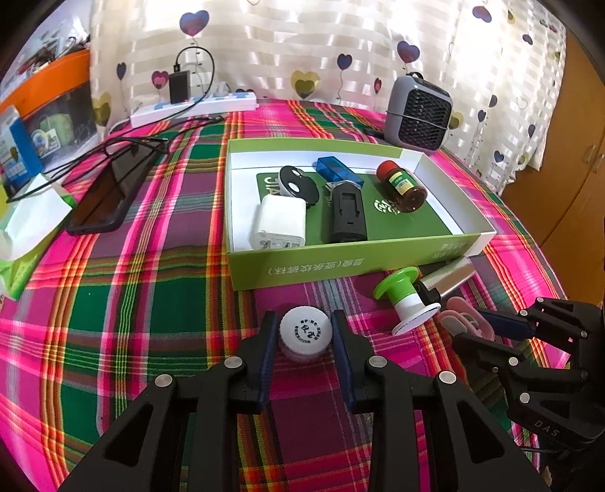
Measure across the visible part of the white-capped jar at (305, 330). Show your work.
True size ≈ 2.8 cm
Opposite edges: (303, 305), (308, 361)
Apparent size = √((308 − 303)² + (361 − 305)²) = 56 px
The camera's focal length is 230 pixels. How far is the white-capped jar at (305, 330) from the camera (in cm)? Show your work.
Depth = focal length × true size ÷ apparent size = 230 × 2.8 ÷ 56 = 11.5 cm
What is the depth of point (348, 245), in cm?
12.6
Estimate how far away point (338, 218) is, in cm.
16.3
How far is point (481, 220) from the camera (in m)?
0.187
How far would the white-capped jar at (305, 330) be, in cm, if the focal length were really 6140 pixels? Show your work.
Depth = focal length × true size ÷ apparent size = 6140 × 2.8 ÷ 56 = 307.0 cm
